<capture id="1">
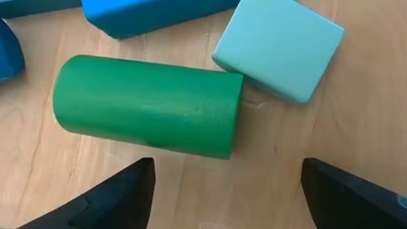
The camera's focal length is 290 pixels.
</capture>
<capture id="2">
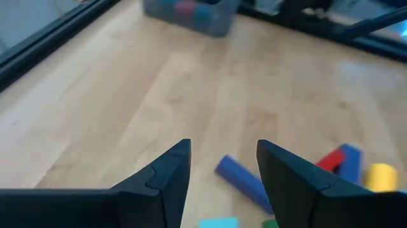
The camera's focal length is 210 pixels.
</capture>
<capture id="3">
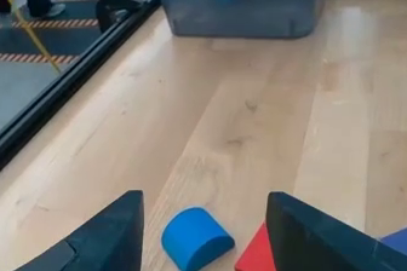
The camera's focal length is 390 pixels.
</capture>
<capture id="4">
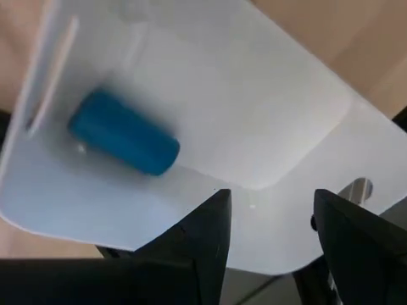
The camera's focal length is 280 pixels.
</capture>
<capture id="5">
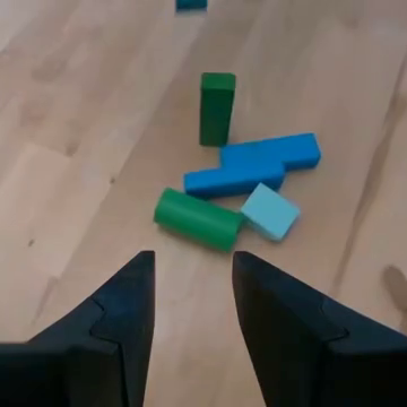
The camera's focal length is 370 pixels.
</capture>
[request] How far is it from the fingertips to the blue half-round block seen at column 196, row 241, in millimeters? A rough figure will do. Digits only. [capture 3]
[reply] 131
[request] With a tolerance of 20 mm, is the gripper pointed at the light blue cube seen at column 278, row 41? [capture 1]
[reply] No.
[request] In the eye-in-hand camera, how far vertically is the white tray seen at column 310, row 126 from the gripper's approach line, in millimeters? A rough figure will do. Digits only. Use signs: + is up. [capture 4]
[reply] 1
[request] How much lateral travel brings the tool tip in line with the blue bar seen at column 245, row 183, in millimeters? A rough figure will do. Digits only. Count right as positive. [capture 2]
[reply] 31
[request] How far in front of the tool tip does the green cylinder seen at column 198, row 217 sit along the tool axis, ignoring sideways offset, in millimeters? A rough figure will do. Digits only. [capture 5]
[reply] 151
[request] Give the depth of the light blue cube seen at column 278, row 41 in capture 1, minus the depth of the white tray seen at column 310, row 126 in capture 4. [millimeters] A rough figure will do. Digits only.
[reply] -128
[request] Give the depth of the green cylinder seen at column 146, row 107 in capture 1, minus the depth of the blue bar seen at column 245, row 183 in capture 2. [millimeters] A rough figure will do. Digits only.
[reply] -120
